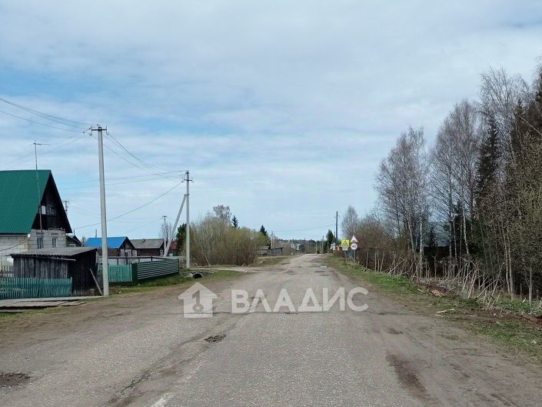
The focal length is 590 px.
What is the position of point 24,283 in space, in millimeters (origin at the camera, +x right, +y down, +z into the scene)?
(-9121, 2963, 21839)

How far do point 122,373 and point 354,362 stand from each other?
3.32 meters

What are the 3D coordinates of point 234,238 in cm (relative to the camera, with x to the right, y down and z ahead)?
(-399, 386, 6536)

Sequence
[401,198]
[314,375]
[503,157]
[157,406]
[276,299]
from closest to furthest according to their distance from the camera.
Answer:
1. [157,406]
2. [314,375]
3. [276,299]
4. [503,157]
5. [401,198]

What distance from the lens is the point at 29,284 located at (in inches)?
867

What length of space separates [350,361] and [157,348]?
3376 mm

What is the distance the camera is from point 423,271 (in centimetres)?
4334

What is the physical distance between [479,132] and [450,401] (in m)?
37.9

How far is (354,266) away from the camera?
168 feet

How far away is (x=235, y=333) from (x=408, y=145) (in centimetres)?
3982

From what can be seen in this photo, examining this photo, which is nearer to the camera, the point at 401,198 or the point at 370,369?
the point at 370,369

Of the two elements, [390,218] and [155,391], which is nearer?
[155,391]

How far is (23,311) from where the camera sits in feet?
57.9

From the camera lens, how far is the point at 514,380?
760 centimetres

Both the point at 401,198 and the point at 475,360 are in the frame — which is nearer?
the point at 475,360

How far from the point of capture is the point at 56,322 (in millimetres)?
14511

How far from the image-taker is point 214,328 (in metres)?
12.6

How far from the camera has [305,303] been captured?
1792cm

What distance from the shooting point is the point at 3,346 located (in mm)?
10653

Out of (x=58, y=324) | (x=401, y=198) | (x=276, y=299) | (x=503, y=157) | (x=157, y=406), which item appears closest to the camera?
(x=157, y=406)

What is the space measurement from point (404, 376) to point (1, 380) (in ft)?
17.4

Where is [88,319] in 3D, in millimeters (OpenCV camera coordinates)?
(-4619, 2949, 14950)

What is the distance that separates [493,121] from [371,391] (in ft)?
111
